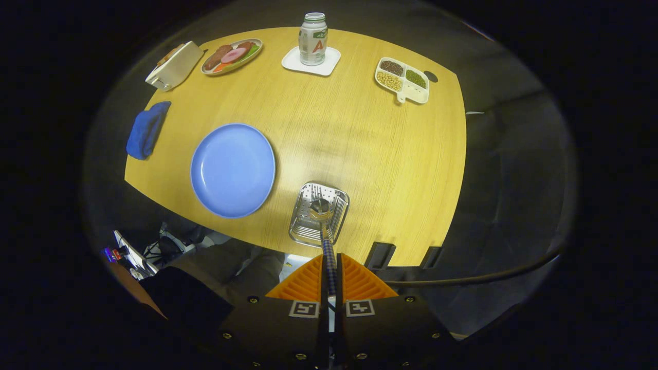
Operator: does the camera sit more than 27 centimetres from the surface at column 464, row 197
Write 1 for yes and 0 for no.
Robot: 1
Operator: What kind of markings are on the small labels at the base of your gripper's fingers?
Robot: They have black-and-white square patterns, like fiducial tags.
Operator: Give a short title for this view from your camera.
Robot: Gripper facing a table set with dishes
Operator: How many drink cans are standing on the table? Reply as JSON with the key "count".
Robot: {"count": 1}
